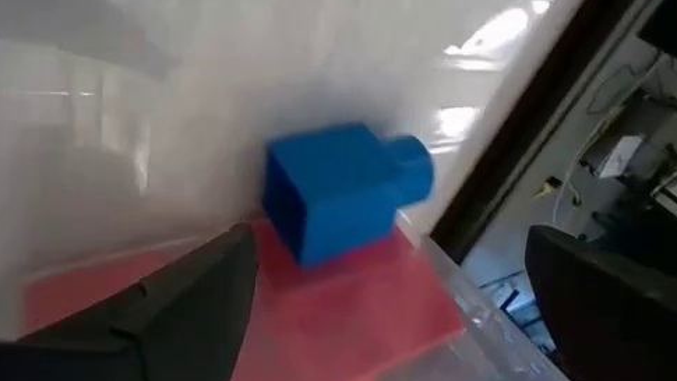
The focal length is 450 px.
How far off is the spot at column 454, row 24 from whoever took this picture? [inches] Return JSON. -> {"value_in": 6.4}
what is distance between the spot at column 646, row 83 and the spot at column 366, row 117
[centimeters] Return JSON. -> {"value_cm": 311.4}
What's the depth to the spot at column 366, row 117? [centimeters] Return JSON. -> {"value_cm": 17.5}
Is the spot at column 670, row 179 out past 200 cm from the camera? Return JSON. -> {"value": true}
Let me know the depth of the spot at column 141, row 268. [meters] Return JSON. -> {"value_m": 0.153}
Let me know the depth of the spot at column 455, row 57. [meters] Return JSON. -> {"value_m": 0.177}
